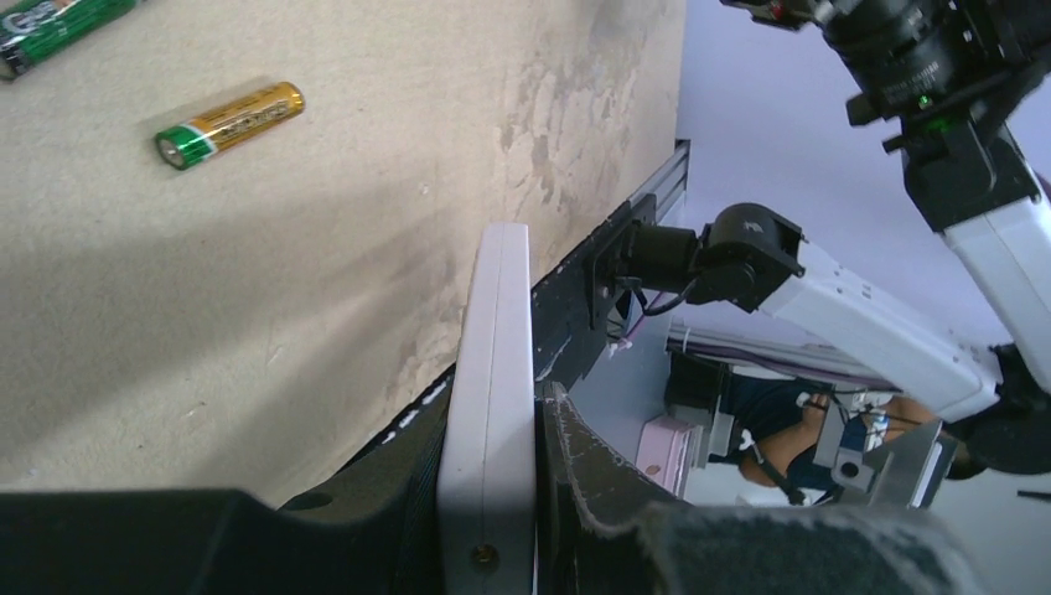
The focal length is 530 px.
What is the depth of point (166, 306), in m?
0.14
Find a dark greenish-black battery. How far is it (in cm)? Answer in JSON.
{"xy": [41, 34], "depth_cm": 10.4}
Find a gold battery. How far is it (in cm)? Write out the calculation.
Position in the image: (224, 127)
Opposite edges: (162, 155), (301, 94)
Apparent size = sqrt((301 - 162)**2 + (155 - 94)**2) = 152 px
Physical size ~ 4.3 cm
Distance = focal length * physical size / apparent size = 530 * 4.3 / 152 = 15.0 cm
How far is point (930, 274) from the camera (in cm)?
67.6
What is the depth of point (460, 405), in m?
0.11
